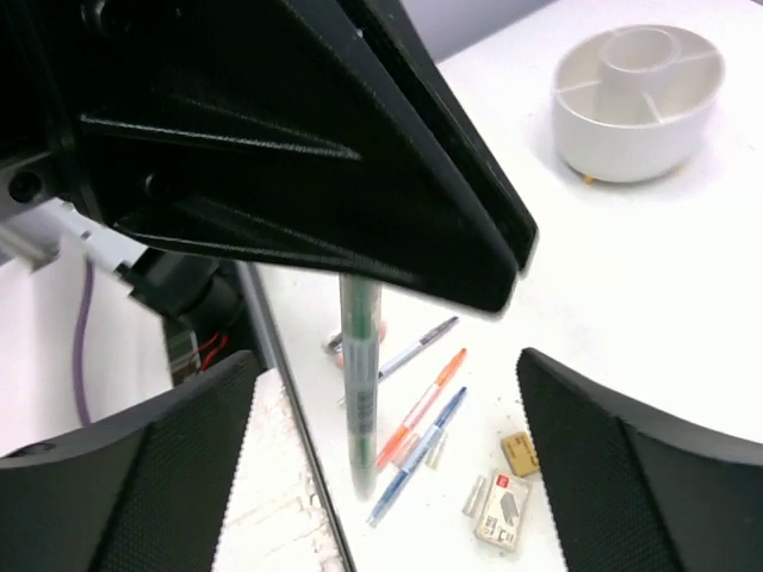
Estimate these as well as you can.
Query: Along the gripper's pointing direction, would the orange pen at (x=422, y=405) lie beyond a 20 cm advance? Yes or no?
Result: No
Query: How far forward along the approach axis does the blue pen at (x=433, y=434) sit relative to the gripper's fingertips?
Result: 9.0 cm
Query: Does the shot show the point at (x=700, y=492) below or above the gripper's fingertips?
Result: Below
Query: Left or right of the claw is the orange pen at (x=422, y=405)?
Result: Right
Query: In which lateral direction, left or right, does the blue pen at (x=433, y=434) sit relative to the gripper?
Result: Right
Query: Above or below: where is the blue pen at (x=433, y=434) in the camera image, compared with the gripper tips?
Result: Below
